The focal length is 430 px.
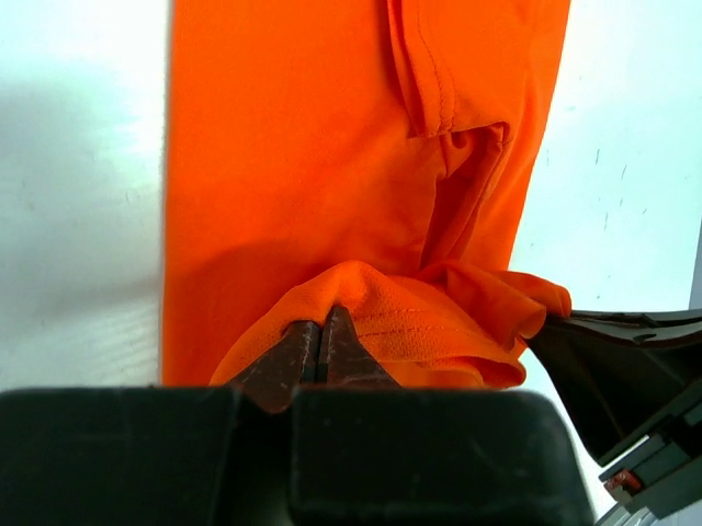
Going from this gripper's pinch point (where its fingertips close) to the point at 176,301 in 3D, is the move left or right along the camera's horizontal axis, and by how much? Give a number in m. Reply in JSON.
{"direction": "left", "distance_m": 0.067}

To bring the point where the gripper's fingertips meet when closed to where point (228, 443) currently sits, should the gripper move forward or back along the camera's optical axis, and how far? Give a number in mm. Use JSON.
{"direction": "back", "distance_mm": 109}

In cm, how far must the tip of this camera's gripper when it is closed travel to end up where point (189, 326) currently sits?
7.7

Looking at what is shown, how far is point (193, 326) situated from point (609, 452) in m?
0.190

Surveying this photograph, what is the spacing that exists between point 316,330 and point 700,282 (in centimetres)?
56.4

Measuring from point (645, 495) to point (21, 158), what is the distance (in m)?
0.262

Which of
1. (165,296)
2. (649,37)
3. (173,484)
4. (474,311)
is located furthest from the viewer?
(649,37)

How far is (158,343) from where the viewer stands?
19.0 centimetres

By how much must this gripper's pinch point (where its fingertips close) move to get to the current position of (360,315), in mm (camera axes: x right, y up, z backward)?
(12, -1, -10)

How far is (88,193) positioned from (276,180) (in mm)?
76

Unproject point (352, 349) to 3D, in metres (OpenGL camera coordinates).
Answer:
(0.002, -0.019, -0.102)

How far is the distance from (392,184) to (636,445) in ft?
0.511

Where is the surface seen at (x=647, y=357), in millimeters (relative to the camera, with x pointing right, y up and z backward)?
(124, -37, -173)

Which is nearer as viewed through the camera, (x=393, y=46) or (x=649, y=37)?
(x=393, y=46)

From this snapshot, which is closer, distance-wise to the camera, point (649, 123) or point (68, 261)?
point (68, 261)

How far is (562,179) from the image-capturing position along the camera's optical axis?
1.036 feet

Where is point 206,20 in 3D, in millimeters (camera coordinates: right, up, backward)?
(-54, 98, -169)

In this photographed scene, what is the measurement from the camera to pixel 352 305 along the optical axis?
16.0 cm

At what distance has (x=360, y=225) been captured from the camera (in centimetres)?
22.1

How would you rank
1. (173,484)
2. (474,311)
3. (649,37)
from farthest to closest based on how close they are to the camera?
(649,37) → (474,311) → (173,484)

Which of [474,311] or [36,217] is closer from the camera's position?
[36,217]

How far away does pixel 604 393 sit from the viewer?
0.632 ft

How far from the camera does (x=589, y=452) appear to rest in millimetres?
195

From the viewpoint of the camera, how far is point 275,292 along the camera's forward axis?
20.7 centimetres

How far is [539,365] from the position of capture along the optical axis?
1.172 ft

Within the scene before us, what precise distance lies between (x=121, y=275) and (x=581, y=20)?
12.82 inches

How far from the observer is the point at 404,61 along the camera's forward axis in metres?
0.205
